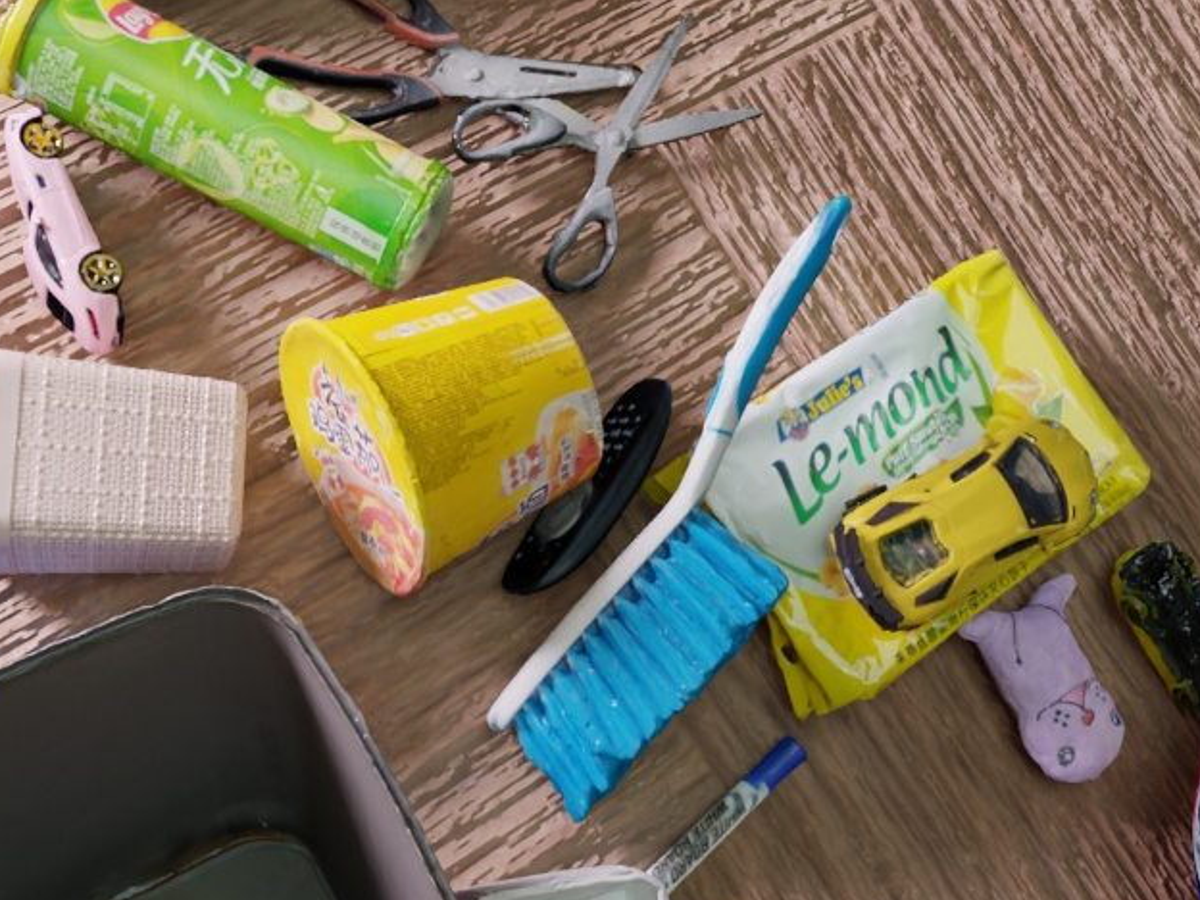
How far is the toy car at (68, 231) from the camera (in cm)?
84.4
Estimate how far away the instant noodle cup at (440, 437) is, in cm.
84.3
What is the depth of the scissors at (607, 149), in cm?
94.4
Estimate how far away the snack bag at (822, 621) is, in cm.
93.1
